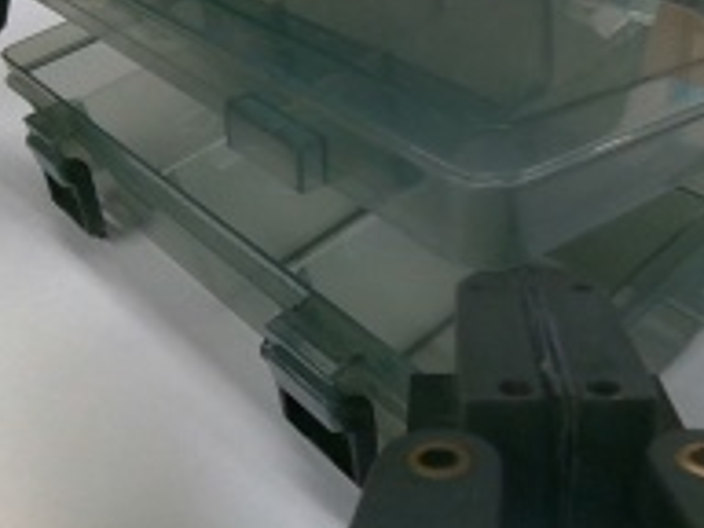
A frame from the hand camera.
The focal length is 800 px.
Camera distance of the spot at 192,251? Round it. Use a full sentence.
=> The spot at 192,251 has a depth from the camera of 8 inches.
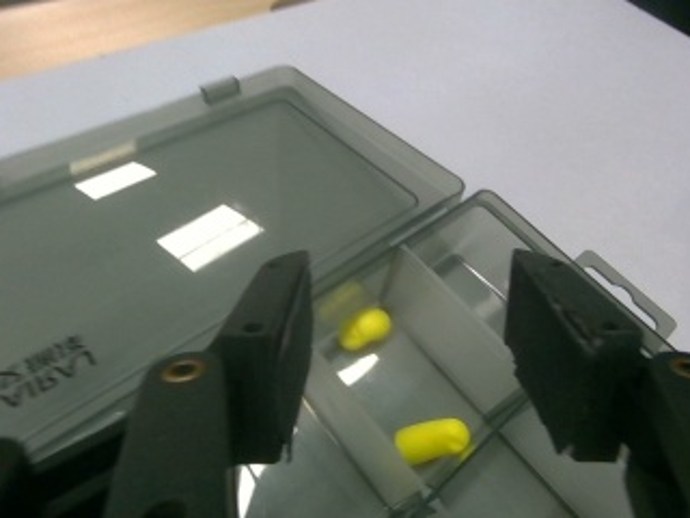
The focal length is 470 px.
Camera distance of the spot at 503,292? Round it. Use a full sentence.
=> The spot at 503,292 has a depth from the camera of 8 inches.
